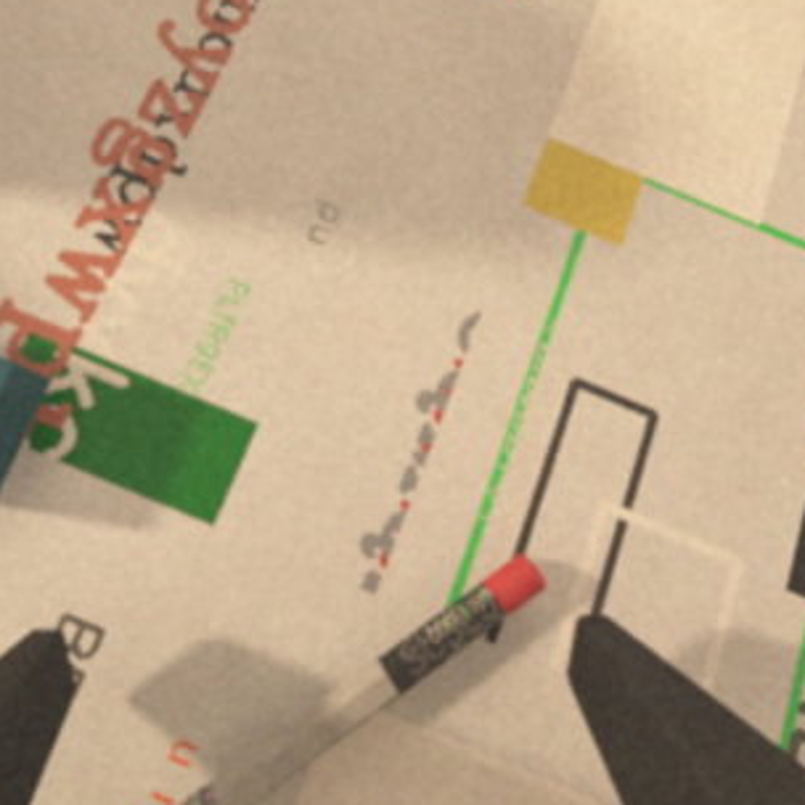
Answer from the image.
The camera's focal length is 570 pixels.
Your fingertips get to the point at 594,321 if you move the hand 0.07 meters right, 0.06 meters up and 0.05 meters forward.
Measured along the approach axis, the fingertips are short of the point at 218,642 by 0.01 meters.
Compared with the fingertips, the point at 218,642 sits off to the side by 0.02 meters left.
